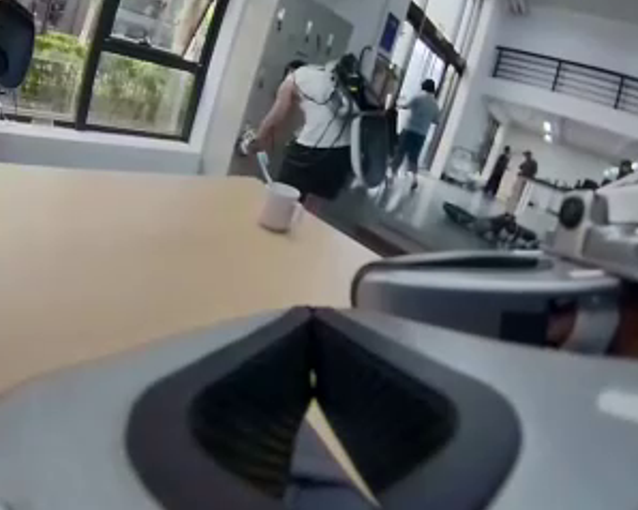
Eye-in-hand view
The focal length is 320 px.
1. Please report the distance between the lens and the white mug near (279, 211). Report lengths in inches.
28 inches
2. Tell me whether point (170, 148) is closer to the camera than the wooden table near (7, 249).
no
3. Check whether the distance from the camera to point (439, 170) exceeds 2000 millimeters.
yes
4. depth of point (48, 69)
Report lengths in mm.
1446 millimeters
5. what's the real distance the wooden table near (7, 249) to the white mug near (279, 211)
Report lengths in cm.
51 centimeters
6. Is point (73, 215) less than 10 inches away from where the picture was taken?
no
